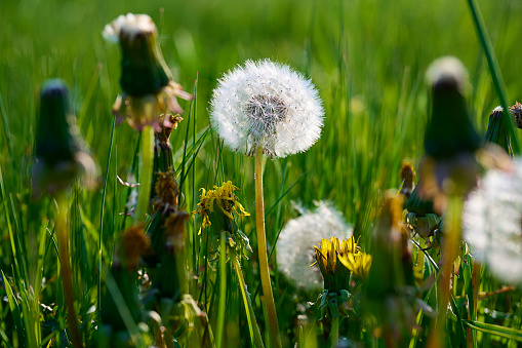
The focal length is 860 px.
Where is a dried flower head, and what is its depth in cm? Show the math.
Location: (143, 73)
Opposite edges: (128, 13), (158, 130)
Span in pixels = sqrt((158 - 128)^2 + (130 - 13)^2) = 121 px
Physical span ≈ 3.7 cm
Depth = focal length * physical span / span in pixels = 860 * 3.7 / 121 = 26.3 cm
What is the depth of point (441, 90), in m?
0.23
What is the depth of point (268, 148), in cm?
34.1
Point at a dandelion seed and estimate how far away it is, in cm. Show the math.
Location: (267, 110)
Opposite edges: (212, 99), (322, 121)
Span in pixels = sqrt((322 - 212)^2 + (121 - 99)^2) = 112 px
Physical span ≈ 4.6 cm
Depth = focal length * physical span / span in pixels = 860 * 4.6 / 112 = 35.3 cm
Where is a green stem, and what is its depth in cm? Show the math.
Location: (145, 174)
Opposite edges: (139, 223), (149, 125)
Span in pixels = sqrt((149 - 139)^2 + (223 - 125)^2) = 99 px
Physical span ≈ 3.2 cm
Depth = focal length * physical span / span in pixels = 860 * 3.2 / 99 = 27.8 cm
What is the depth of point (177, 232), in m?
0.27
